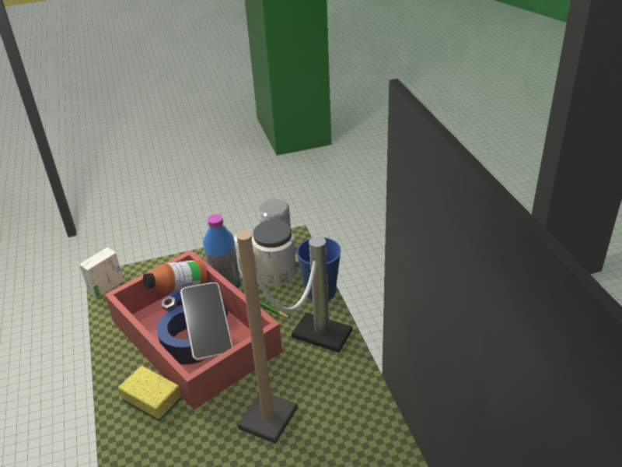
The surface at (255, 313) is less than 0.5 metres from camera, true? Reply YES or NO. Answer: NO.
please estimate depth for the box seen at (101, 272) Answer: 1.42 metres.
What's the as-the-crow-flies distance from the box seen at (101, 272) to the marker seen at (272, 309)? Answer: 0.37 metres.
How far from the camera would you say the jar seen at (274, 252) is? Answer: 1.38 metres.
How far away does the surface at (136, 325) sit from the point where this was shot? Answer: 1.26 metres.
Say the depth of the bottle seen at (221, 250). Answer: 1.36 metres.
